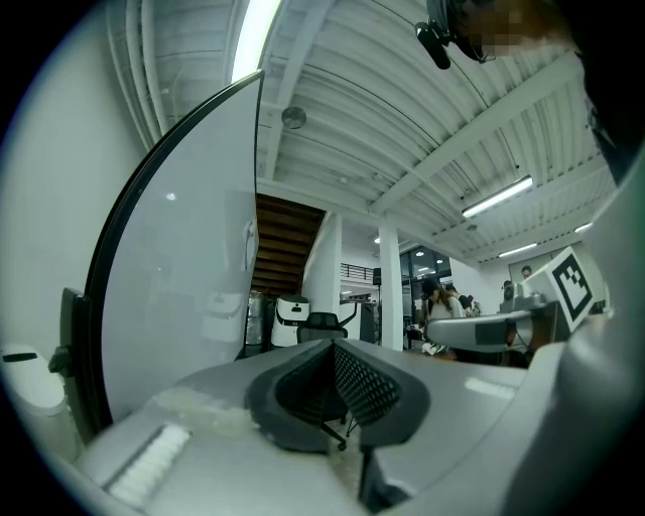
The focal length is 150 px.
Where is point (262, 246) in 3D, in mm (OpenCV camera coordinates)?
(-1145, -250, 2657)

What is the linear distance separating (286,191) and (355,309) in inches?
78.90

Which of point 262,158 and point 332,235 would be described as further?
point 332,235

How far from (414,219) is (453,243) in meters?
1.68

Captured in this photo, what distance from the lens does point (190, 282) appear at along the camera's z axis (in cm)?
27.3

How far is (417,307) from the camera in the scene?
6.44 metres

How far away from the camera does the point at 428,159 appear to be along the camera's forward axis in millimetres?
1388

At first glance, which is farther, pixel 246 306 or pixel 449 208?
pixel 449 208

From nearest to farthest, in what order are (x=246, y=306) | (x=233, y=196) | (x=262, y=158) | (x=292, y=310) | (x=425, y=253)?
1. (x=233, y=196)
2. (x=246, y=306)
3. (x=262, y=158)
4. (x=292, y=310)
5. (x=425, y=253)

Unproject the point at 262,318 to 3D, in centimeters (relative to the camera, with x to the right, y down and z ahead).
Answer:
(-99.8, 94.0, 223.6)

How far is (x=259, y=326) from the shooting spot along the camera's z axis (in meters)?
2.12

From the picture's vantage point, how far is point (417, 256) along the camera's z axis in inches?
240.59

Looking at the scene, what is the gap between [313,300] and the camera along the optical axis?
2527 millimetres

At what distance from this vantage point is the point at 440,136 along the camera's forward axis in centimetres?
113.5

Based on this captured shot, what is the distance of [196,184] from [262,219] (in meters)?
2.33

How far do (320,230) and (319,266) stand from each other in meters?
0.68

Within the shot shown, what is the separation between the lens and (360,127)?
1.27 m
